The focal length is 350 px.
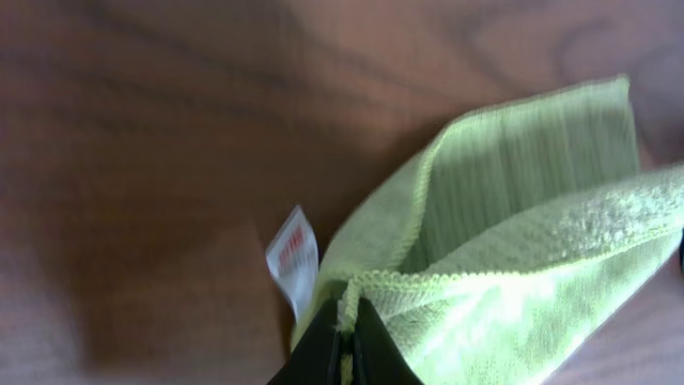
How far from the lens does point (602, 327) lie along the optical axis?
0.25 m

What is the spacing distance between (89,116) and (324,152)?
80 millimetres

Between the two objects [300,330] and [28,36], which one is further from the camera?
[300,330]

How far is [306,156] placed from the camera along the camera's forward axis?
0.14 m

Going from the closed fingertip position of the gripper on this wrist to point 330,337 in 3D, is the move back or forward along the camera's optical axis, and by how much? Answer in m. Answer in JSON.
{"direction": "back", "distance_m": 0.025}

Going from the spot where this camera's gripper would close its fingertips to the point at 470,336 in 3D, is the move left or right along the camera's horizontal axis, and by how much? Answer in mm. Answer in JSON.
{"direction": "right", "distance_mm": 60}

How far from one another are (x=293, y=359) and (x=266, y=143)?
0.09 meters

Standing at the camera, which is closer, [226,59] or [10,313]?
[10,313]

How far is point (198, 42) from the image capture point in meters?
0.12

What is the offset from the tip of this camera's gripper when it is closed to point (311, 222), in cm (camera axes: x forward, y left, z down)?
(4.5, 1.2, -2.2)

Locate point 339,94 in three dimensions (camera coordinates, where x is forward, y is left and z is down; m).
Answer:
(0.148, 0.002, -0.042)

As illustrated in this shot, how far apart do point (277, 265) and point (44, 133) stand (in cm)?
8.3

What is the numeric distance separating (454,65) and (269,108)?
0.11 metres

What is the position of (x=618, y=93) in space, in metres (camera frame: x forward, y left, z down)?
(0.267, -0.213, -0.078)

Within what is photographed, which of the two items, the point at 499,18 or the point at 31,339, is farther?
the point at 499,18

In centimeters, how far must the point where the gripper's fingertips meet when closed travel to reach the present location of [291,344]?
5.0

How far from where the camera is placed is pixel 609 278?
8.90 inches

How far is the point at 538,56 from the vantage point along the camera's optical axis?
8.64 inches

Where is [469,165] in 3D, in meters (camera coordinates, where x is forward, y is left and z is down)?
(0.181, -0.065, -0.015)

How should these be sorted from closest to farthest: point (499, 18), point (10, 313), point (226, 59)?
point (10, 313) < point (226, 59) < point (499, 18)

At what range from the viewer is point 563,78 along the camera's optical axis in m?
0.23

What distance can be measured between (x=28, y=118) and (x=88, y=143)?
0.01 meters

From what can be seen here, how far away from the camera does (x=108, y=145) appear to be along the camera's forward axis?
107mm

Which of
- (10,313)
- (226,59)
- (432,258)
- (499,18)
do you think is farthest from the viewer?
(499,18)

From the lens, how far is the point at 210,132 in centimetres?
12.2

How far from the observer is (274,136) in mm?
134

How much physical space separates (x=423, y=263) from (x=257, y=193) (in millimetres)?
77
